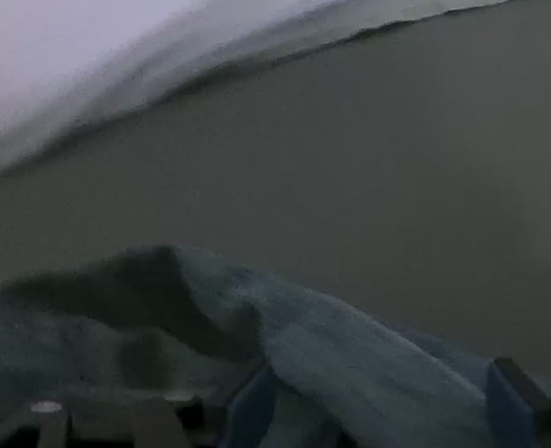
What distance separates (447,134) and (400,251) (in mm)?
75

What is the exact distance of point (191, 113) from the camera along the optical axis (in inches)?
17.23

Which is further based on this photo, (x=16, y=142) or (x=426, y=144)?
(x=16, y=142)

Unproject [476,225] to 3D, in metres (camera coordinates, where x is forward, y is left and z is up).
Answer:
(0.267, -0.093, -0.001)

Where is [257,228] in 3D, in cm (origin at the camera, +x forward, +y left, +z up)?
(33.8, 1.0, -0.3)

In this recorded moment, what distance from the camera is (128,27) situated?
0.352 meters

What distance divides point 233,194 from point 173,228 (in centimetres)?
4.5

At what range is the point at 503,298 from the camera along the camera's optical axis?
23.8 centimetres

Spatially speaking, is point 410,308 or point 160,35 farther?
point 160,35

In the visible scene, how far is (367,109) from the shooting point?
351 mm

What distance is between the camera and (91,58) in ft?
1.197

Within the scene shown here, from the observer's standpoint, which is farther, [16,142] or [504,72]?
[16,142]

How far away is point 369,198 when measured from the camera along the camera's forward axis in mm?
311

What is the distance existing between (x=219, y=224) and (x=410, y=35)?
6.80 inches

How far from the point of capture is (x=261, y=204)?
0.349m

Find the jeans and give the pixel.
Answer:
(339,389)

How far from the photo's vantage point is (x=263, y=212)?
34.3cm

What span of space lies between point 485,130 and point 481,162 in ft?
0.073
